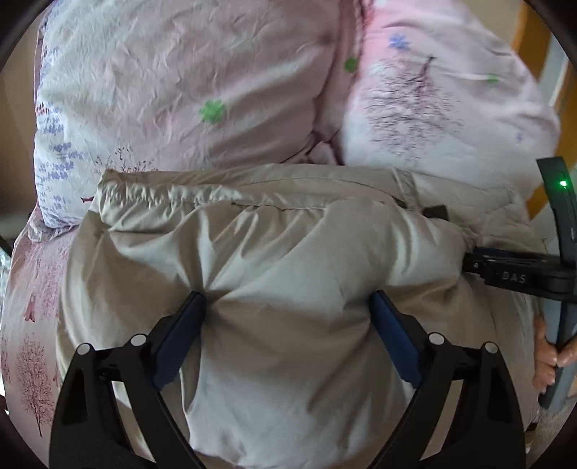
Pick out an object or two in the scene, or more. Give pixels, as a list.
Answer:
- bed (32,274)
- beige puffer jacket (289,253)

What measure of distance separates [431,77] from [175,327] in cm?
31.5

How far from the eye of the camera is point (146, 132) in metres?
0.15

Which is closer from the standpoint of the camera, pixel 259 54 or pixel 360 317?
pixel 360 317

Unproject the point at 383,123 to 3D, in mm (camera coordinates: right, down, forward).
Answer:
(109, -129, 212)

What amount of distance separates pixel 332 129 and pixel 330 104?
0.03 metres

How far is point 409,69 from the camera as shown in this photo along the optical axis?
16.4 centimetres

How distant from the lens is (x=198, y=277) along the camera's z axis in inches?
4.67

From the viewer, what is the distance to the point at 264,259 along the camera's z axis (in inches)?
4.52

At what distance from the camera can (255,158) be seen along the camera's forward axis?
20.5 cm

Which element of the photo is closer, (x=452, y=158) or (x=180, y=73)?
(x=180, y=73)

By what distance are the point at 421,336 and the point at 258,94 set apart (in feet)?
0.69

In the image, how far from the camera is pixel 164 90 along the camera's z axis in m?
0.14

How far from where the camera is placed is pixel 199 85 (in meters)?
0.15

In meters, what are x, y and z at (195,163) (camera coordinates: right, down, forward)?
(-0.083, -0.066, 0.180)

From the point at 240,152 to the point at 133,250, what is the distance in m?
0.13

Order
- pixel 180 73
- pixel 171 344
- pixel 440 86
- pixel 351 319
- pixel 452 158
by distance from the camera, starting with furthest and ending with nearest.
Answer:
pixel 452 158 > pixel 440 86 > pixel 180 73 > pixel 351 319 > pixel 171 344

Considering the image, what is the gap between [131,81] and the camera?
0.12 m
